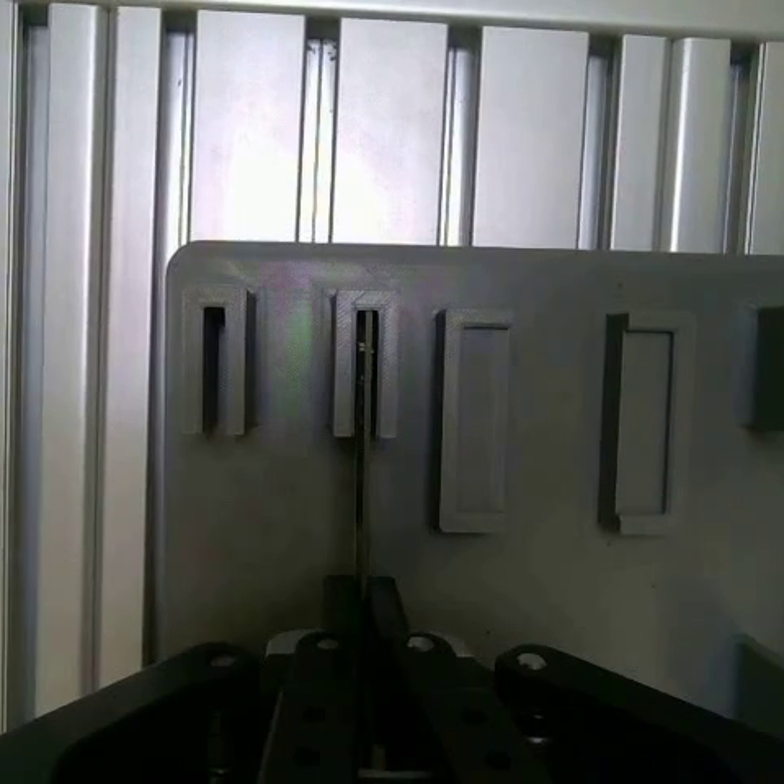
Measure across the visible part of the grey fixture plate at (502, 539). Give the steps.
Actual span ≈ 11.2 cm
Edge pixels: (490, 655), (502, 249)
Apparent span = √((502 - 490)² + (655 - 249)²) = 406 px
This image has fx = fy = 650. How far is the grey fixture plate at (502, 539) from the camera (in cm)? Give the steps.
Distance = focal length × actual span / apparent span = 650 × 11.2 / 406 = 17.9 cm
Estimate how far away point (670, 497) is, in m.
0.17
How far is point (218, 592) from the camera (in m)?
0.18
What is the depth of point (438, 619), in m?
0.18
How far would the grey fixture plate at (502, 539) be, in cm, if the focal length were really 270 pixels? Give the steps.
Distance = focal length × actual span / apparent span = 270 × 11.2 / 406 = 7.4 cm
